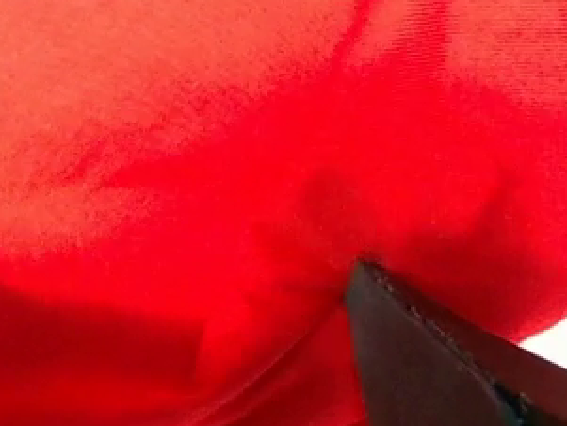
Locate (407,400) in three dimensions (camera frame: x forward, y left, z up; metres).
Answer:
(0.117, -0.019, -0.029)

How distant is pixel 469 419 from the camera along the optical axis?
0.307 feet

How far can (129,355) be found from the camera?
0.143 metres

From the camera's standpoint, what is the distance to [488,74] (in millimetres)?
134

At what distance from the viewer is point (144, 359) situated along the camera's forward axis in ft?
0.469

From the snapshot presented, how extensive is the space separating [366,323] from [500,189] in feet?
0.111

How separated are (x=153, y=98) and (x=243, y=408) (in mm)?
62

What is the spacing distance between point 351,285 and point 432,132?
3.3cm

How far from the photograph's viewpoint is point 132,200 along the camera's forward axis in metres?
0.138

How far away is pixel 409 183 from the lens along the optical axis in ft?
0.457

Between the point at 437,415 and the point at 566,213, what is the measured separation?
50 millimetres

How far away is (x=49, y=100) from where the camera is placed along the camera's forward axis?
136 millimetres

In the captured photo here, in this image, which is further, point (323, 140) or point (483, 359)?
point (323, 140)

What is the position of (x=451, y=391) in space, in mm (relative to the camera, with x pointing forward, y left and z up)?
(100, -21, -23)

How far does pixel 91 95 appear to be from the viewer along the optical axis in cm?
13.5

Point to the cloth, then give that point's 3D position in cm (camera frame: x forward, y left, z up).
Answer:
(145, 112), at (13.5, 2.6, 1.9)

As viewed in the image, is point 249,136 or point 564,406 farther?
point 249,136

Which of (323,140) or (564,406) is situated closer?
(564,406)
